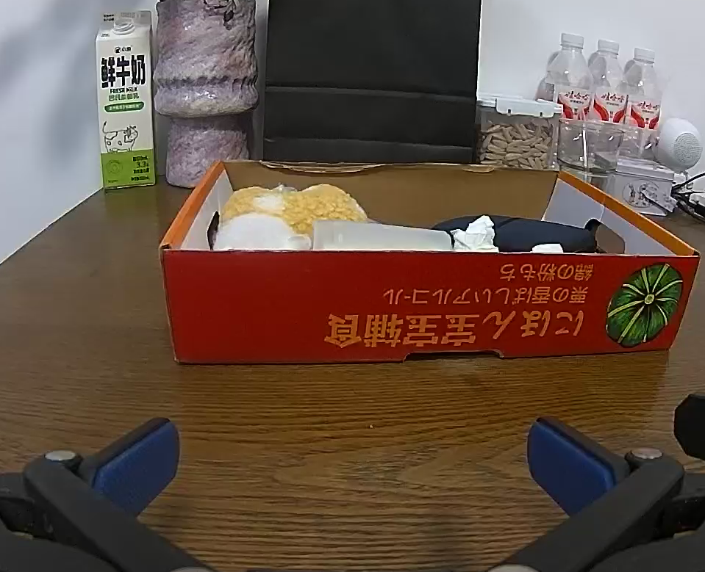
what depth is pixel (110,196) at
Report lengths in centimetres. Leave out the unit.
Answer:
64.1
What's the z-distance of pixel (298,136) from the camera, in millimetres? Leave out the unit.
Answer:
650
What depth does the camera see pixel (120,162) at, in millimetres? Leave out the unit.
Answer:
667
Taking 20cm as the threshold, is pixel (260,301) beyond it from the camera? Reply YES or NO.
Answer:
YES
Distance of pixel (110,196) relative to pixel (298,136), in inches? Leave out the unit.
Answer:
9.8
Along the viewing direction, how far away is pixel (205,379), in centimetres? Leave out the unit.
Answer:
29.7
